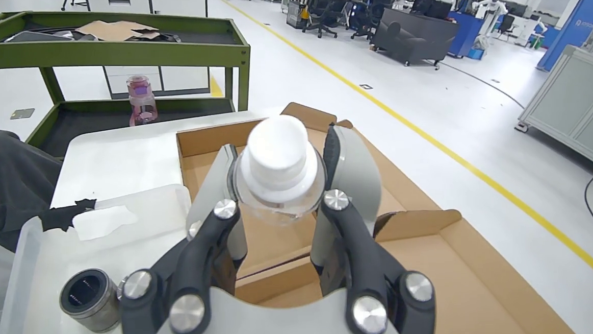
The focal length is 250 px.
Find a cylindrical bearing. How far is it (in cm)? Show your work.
Pixel: (97, 310)
Edges: (79, 322), (109, 278)
Apparent size = sqrt((109 - 79)^2 + (322 - 278)^2) = 53 px
True size ≈ 5.4 cm
Depth = focal length * true size / apparent size = 250 * 5.4 / 53 = 25.5 cm
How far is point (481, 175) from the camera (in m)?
1.60
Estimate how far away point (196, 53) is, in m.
0.61
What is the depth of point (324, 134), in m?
0.65
